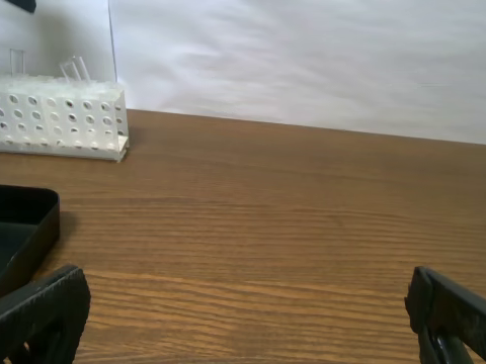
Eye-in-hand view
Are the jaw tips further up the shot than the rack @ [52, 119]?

No

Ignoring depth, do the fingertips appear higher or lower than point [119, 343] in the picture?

Higher

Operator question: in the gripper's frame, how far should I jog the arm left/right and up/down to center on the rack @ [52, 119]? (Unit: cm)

Left: 25.8 cm and down: 5.4 cm

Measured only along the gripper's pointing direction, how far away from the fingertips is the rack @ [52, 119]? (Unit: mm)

338 mm

